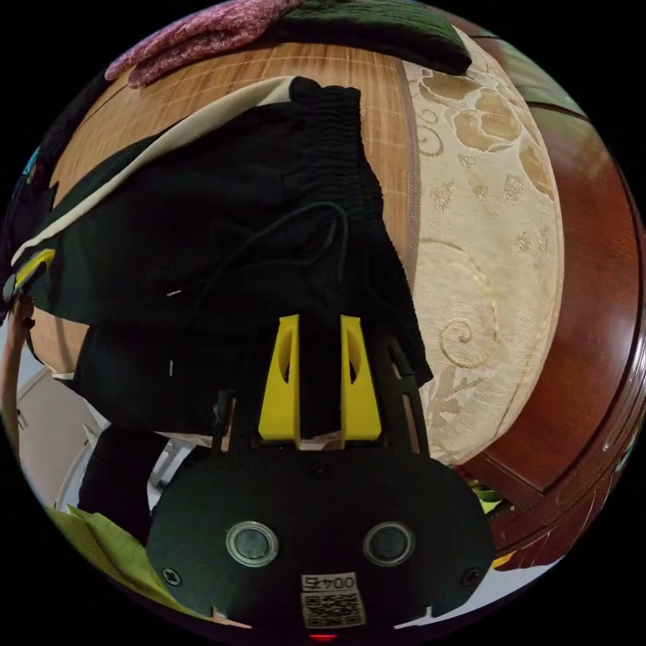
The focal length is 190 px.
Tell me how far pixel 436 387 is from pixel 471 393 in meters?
0.052

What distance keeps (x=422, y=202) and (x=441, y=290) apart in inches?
4.24

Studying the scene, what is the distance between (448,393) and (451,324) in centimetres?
10.1

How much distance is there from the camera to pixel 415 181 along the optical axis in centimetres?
16.7

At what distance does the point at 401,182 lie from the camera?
168mm

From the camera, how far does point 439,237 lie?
0.598 ft

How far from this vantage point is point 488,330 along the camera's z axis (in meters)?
0.181

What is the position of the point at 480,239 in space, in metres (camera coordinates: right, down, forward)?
(0.188, -0.106, 0.165)

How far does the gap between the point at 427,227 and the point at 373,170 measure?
0.092 m

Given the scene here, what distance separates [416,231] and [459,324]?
124 millimetres

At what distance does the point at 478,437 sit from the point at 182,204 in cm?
49.5

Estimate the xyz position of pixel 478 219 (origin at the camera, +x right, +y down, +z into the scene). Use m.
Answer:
(0.187, -0.132, 0.159)

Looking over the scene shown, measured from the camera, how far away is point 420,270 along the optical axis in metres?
0.198

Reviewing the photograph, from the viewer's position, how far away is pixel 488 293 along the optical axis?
0.575 ft

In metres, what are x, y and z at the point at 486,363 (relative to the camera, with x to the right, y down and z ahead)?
(0.208, 0.045, 0.184)

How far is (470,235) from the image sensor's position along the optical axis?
0.169 metres

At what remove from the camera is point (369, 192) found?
174 millimetres

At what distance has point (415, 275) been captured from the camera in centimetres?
20.1
